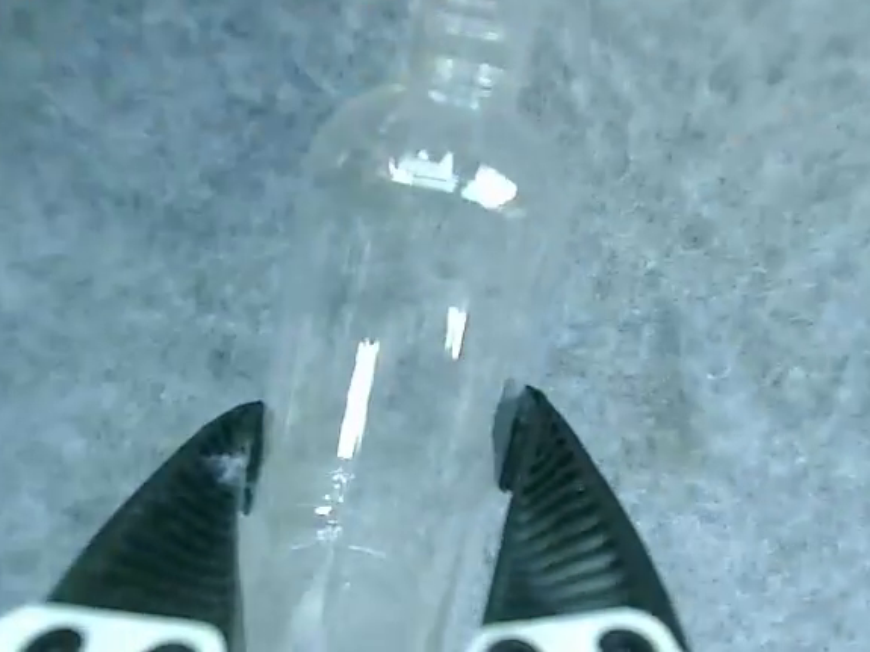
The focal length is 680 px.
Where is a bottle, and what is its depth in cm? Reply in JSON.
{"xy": [441, 201], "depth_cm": 14.8}
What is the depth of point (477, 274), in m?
0.15
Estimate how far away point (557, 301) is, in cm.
16.7
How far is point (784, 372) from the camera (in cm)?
17.8
